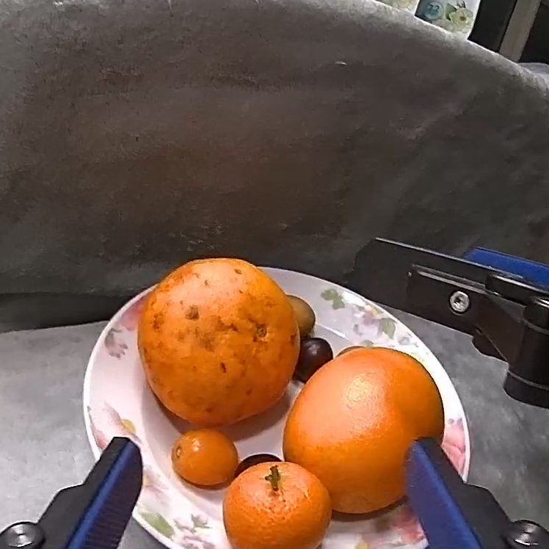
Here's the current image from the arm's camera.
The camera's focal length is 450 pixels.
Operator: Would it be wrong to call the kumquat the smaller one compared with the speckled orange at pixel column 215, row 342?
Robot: No.
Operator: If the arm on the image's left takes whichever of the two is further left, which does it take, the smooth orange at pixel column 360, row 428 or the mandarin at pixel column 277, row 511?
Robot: The mandarin.
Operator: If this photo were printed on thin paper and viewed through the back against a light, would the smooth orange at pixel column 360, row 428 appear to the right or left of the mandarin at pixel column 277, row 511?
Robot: Left.
